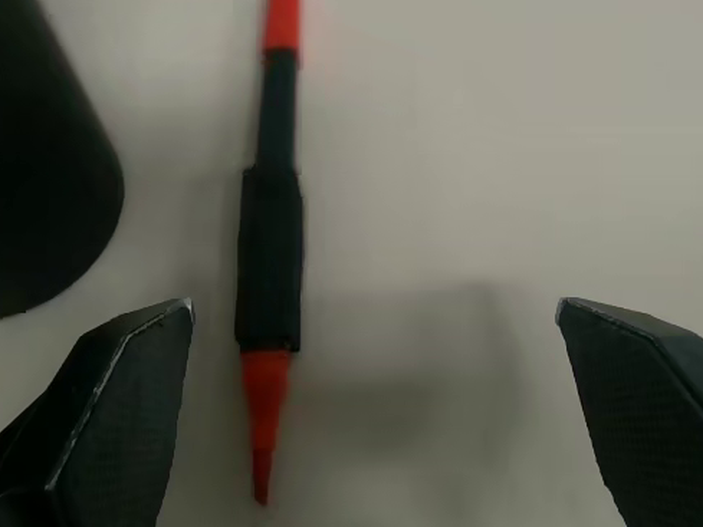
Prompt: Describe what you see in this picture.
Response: A slim black and red pen-like object lies on a pale surface between two dark gripper jaws, with a rounded dark object at the upper left.

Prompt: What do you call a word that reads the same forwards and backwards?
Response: A palindrome

Prompt: Can you see whether point (518, 506) or the marker at (268, 233) is farther from the camera? Reply in plain English.
Response: I think the marker at (268, 233).

Prompt: Quick check: how far is the marker at (268, 233) from point (518, 506)? Roughly is fine. Reply in plain English.
Response: I get 75 millimeters.

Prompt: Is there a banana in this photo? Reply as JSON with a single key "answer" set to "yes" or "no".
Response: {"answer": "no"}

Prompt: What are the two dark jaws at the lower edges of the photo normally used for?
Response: They are used for gripping and holding objects.

Prompt: Depth reading at point (375, 274)? Roughly is fine. Reply in plain English.
Response: 129 millimeters from the camera.

Prompt: Which has the larger depth value, point (197, 188) or point (286, 506)? Reply in plain English.
Response: Point (197, 188) is further away.

